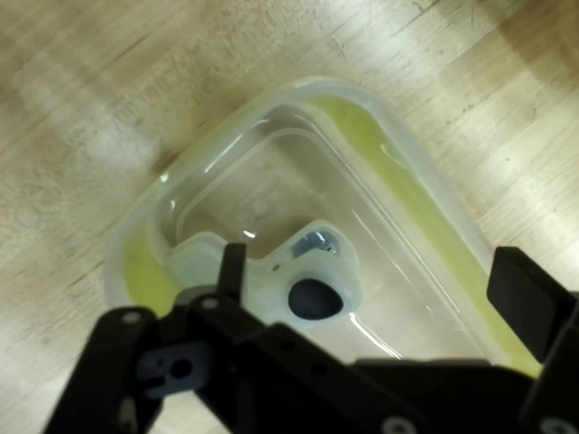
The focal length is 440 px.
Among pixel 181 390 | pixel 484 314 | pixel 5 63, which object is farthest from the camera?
pixel 484 314

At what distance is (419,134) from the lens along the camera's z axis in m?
0.214

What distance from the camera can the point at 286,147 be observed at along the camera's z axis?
0.203 m

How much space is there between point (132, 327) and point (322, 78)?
0.458 feet

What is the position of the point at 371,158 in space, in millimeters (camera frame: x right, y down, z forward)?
(39, -28, 212)

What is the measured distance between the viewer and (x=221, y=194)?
20.3cm

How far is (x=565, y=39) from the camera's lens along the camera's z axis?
0.709 feet

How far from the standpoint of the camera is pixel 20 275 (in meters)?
0.195

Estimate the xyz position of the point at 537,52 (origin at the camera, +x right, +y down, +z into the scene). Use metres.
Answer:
(0.120, -0.080, 0.215)

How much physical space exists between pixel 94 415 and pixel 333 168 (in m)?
0.154

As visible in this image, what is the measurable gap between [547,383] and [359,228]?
0.472ft

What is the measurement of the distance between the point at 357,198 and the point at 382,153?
0.97 inches

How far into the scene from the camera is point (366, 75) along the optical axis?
0.661ft

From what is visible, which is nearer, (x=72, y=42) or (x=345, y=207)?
(x=72, y=42)

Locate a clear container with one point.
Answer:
(415, 198)

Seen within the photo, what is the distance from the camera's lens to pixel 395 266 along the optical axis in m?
0.232

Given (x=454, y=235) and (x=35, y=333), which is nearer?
(x=35, y=333)

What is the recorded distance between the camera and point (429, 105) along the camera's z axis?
0.212 m
